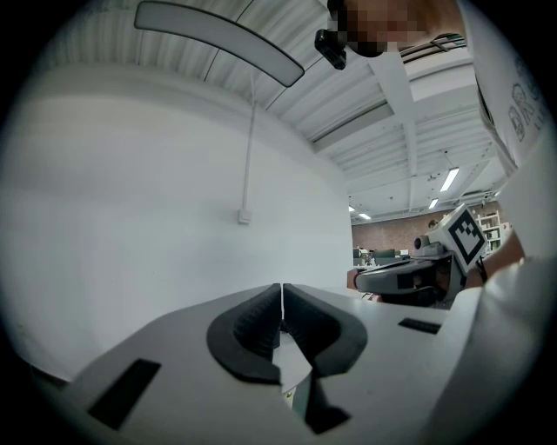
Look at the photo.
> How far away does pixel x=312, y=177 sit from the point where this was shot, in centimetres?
The depth is 149.7 centimetres.
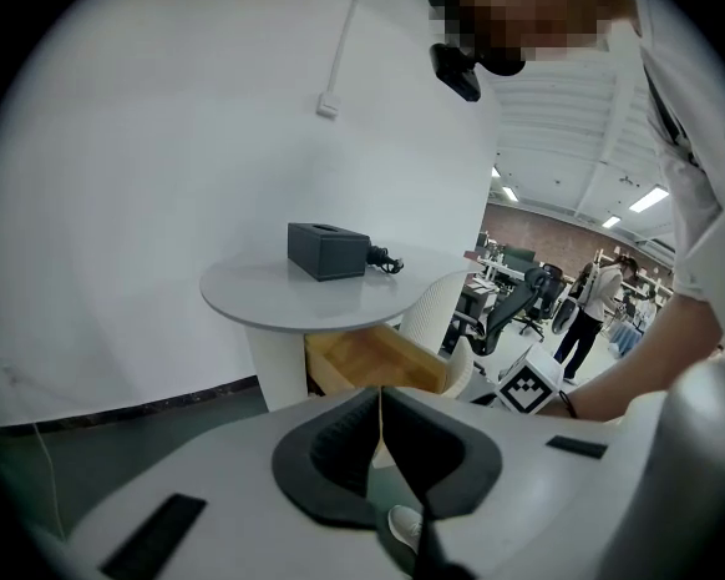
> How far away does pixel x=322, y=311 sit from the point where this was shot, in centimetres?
The depth is 28.0 centimetres.
